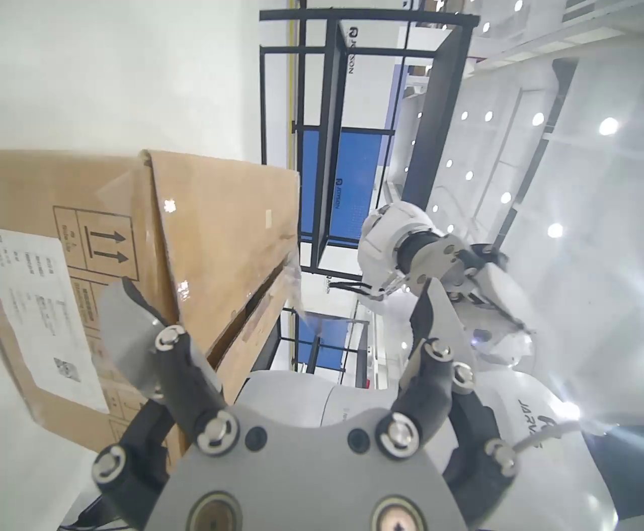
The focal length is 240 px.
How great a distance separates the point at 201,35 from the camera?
0.322 metres

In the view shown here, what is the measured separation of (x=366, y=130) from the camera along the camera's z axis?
266.4cm

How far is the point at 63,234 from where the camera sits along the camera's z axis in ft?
0.377

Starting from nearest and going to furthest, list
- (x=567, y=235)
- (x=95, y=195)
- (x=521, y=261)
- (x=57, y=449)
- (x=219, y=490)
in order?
(x=219, y=490) < (x=95, y=195) < (x=57, y=449) < (x=567, y=235) < (x=521, y=261)

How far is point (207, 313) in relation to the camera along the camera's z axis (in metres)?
0.161

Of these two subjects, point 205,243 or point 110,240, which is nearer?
point 110,240

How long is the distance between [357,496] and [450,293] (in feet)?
0.677

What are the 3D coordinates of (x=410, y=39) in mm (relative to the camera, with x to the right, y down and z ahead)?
(1043, -2338, 2292)

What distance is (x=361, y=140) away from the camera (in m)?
2.712

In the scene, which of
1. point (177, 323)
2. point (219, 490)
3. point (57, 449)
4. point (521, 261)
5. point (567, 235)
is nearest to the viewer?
point (219, 490)

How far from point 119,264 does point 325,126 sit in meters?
0.751

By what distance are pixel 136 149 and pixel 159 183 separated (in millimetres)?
225

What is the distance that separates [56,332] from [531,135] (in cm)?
522.1

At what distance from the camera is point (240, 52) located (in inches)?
17.11

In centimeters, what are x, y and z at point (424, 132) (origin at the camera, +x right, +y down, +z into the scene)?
(40.7, -48.0, 81.9)

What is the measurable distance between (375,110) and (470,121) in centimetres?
328.7

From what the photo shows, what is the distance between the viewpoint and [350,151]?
2783mm

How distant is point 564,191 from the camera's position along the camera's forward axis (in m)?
3.051

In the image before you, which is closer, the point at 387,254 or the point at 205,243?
the point at 205,243

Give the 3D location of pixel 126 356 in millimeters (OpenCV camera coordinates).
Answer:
(-64, 30, 82)

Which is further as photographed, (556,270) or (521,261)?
(521,261)

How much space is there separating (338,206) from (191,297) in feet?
10.247

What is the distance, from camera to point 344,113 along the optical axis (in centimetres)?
262.6
